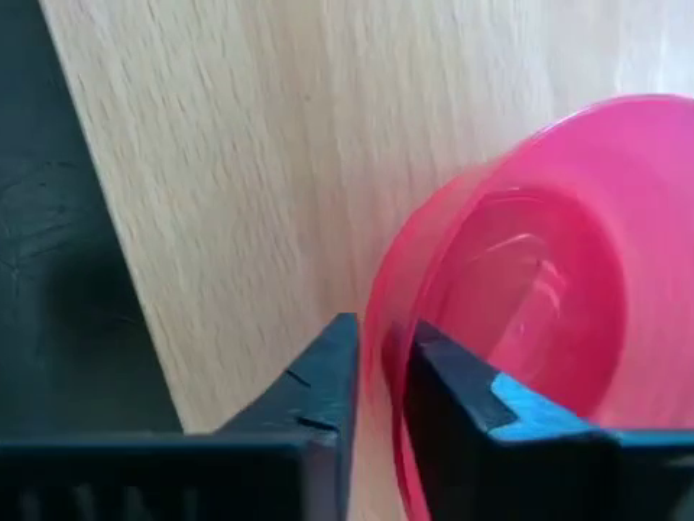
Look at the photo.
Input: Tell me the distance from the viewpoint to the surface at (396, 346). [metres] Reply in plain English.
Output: Along the camera's viewing axis, the surface at (396, 346) is 0.098 m out.
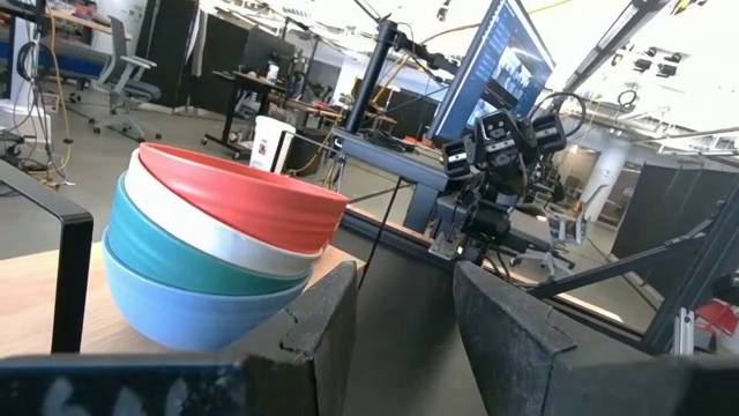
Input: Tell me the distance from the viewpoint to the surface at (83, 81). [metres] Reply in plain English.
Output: Along the camera's viewing axis, the surface at (83, 81) is 3.348 m out.
